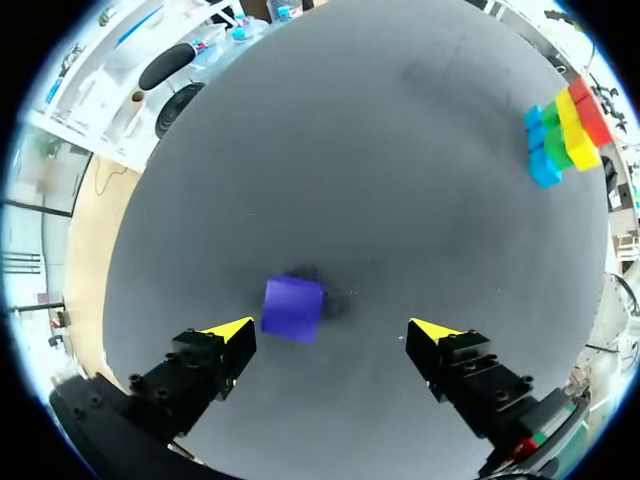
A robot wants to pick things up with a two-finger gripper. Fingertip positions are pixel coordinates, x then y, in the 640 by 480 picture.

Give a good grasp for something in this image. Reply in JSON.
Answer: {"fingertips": [[258, 293], [339, 313]]}

